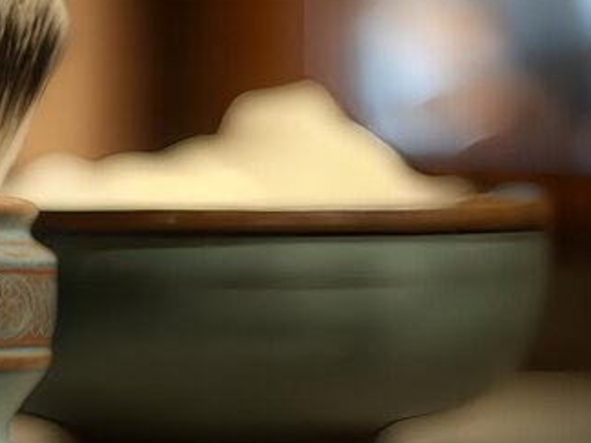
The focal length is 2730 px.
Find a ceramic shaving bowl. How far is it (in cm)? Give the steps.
Pixel: (285, 319)
Opposite edges: (59, 345), (544, 290)
Size in pixels = sqrt((544 - 59)**2 + (345 - 290)**2) = 488 px
Physical size ~ 10.6 cm
Depth = focal length * physical size / size in pixels = 2730 * 10.6 / 488 = 59.3 cm
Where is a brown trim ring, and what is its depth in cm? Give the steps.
Pixel: (314, 219)
Opposite edges: (33, 226), (548, 216)
Size in pixels = sqrt((548 - 33)**2 + (226 - 216)**2) = 515 px
Physical size ~ 11.2 cm
Depth = focal length * physical size / size in pixels = 2730 * 11.2 / 515 = 59.4 cm
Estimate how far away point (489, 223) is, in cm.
61.2
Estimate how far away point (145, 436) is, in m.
0.604
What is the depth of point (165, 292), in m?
0.590
